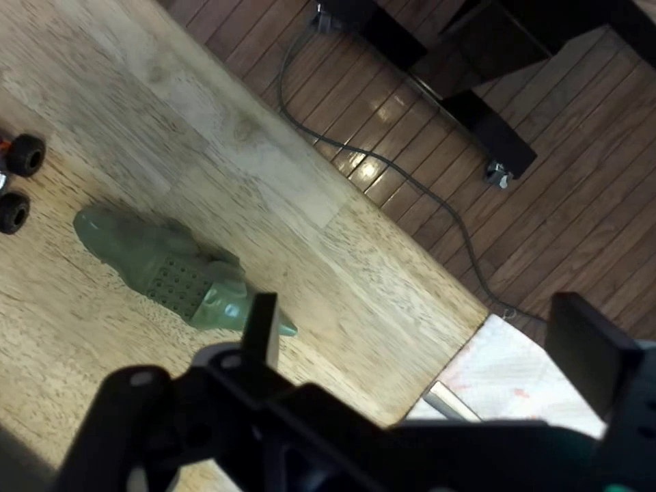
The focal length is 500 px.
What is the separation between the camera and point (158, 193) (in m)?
0.352

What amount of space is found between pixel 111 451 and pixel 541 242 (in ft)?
4.491

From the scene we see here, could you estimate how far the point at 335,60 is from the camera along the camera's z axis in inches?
47.65

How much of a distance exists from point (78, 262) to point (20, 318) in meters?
0.061

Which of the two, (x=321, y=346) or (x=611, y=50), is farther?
(x=611, y=50)

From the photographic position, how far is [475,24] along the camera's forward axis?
70.2 cm

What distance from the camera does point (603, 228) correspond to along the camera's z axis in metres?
1.314

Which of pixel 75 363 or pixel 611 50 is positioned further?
pixel 611 50

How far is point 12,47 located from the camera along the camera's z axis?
0.331m

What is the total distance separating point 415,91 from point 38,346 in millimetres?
1058

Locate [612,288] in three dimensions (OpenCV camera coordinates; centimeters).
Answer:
(75.8, 11.4, 134.8)

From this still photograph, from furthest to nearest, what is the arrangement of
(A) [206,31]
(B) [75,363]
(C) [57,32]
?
1. (A) [206,31]
2. (B) [75,363]
3. (C) [57,32]

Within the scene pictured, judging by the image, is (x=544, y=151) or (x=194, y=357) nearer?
(x=194, y=357)

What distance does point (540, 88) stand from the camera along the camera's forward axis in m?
1.240

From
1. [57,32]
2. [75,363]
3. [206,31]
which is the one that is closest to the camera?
[57,32]

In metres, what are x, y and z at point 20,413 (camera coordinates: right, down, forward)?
(-0.233, 0.127, 0.376)

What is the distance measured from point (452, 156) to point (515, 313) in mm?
463

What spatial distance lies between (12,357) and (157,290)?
0.151 m

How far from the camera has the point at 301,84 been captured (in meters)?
1.225

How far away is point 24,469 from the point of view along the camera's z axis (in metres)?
0.383

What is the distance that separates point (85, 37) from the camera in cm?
33.3

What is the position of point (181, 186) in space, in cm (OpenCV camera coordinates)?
(-10.3, -4.2, 35.2)

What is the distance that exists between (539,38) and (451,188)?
676mm
